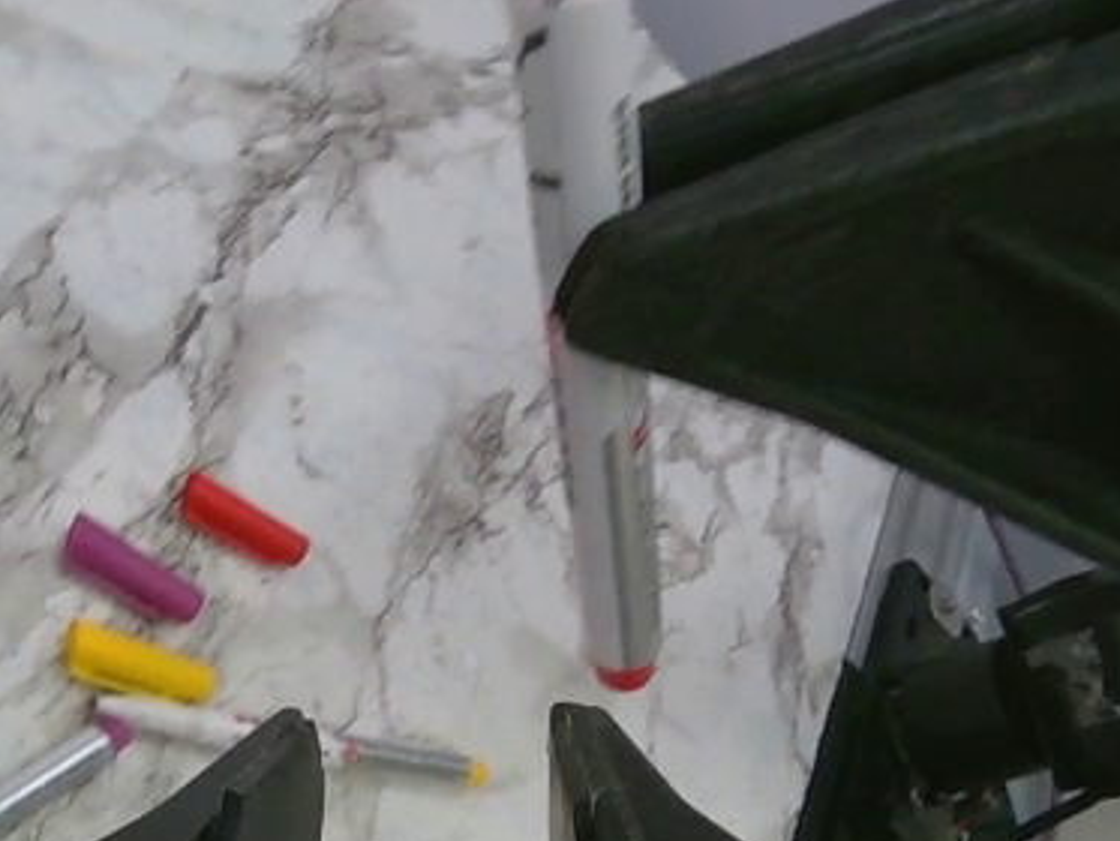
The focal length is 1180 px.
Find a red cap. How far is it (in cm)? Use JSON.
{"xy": [220, 512], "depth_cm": 34.7}
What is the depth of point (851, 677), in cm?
55.2
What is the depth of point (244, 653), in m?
0.347
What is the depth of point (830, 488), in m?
0.601
